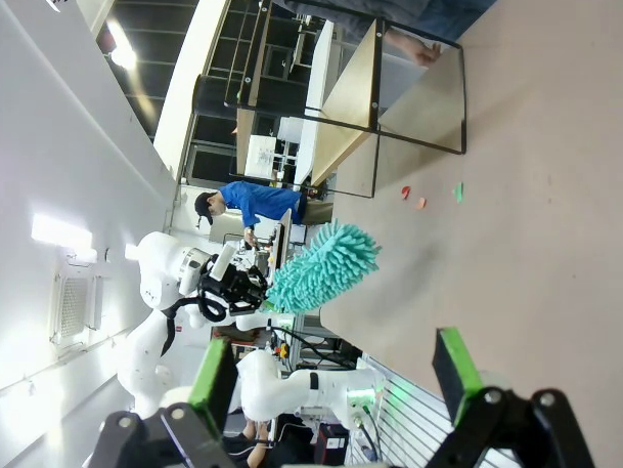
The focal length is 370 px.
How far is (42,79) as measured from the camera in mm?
1819

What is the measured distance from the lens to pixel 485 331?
421 millimetres

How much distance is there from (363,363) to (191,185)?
17.058 ft

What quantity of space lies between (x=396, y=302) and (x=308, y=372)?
465mm

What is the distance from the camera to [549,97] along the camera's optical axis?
34.2 centimetres

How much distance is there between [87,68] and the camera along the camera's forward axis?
92.67 inches

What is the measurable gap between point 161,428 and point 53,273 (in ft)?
9.83

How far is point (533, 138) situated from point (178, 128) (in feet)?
19.17

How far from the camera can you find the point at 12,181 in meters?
1.74

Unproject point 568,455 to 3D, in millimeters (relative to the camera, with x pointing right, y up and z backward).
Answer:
(62, -53, -62)

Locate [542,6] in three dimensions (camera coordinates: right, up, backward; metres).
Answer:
(0.294, 0.291, -0.339)

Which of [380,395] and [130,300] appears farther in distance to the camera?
[130,300]

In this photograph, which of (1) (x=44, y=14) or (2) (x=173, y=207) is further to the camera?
(2) (x=173, y=207)

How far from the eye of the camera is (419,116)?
695 millimetres

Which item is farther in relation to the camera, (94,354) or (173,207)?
(173,207)

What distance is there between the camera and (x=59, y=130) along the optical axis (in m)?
2.20

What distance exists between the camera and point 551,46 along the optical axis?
332mm
